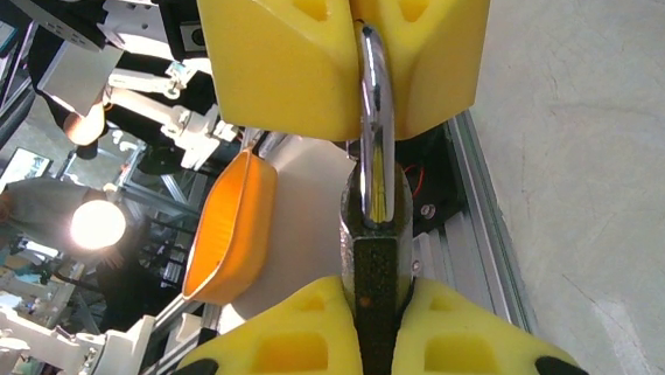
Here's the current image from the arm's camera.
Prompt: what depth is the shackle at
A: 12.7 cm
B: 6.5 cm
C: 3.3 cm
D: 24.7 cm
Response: B: 6.5 cm

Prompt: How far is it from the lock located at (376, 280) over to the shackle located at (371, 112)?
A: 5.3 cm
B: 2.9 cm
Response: B: 2.9 cm

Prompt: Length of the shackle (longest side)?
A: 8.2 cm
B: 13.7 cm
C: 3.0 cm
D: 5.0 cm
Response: C: 3.0 cm

